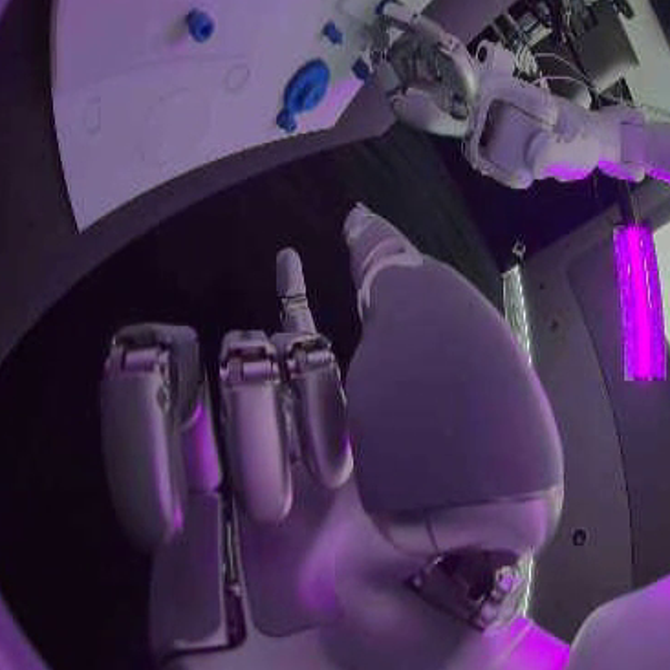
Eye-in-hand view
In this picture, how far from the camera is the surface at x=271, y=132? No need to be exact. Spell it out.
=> twenty-six centimetres
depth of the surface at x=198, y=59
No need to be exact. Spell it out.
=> eleven centimetres
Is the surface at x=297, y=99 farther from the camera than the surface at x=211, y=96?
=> yes
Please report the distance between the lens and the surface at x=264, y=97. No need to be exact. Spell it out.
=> twenty centimetres
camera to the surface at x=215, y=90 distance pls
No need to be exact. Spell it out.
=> fifteen centimetres
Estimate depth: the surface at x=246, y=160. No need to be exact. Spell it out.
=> thirty centimetres
